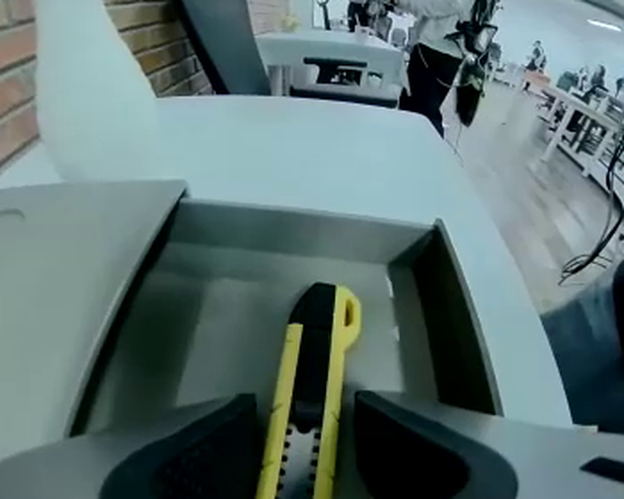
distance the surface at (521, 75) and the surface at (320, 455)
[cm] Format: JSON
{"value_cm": 651.4}
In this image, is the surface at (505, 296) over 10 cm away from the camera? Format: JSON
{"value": true}
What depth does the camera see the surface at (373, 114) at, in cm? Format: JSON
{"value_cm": 38.3}
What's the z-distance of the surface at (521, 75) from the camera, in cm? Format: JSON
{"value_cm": 393.1}
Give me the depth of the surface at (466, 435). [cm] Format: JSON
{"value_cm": 5.3}
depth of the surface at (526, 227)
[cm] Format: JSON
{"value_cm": 188.8}
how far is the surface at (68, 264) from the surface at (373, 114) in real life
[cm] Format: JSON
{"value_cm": 41.0}
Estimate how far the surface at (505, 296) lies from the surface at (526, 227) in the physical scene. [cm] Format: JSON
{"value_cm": 238.7}
